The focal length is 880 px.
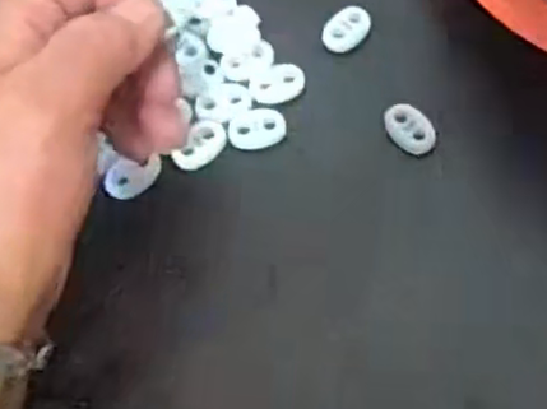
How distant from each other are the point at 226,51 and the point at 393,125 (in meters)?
0.075

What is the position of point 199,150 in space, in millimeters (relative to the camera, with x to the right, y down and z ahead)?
(-28, -21, 344)

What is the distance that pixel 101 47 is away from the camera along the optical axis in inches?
9.85

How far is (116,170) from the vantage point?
13.44 inches

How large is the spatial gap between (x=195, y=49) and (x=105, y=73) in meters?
0.115

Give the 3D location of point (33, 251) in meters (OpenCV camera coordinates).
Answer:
(-0.064, 0.012, 0.249)

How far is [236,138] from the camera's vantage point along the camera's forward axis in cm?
34.5

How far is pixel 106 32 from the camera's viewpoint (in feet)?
0.837

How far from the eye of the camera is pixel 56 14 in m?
0.263

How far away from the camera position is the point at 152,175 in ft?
1.143

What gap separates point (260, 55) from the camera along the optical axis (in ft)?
1.175

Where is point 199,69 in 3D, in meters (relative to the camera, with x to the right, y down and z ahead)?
(-0.030, -0.055, 0.356)

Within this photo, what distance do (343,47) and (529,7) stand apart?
0.079 metres

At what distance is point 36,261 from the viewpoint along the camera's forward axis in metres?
0.251

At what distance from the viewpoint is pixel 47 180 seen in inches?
9.45
